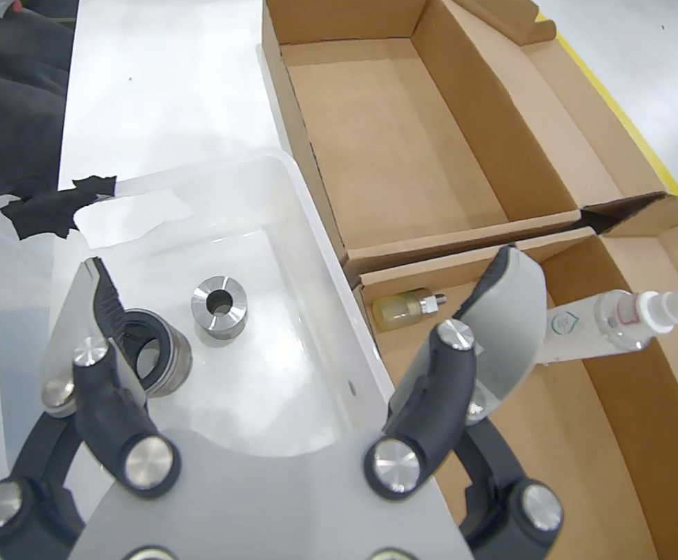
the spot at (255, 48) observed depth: 14.4 inches
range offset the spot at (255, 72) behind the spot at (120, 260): 3.7 inches
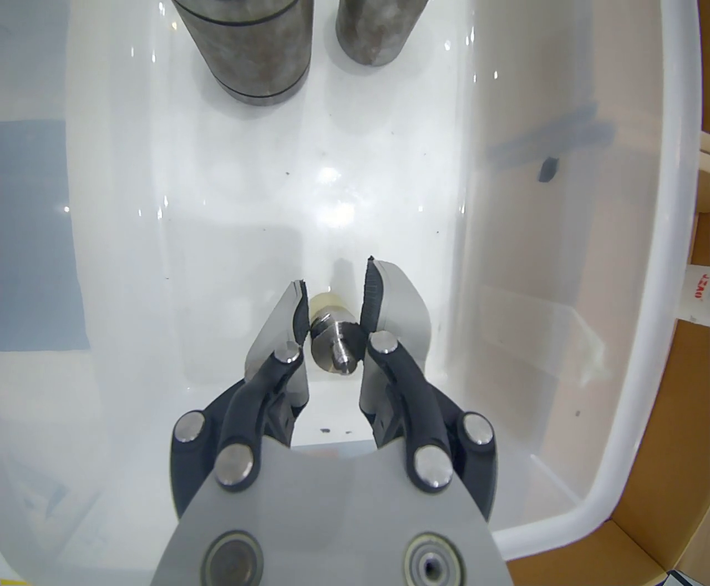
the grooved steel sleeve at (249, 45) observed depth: 3.5 inches
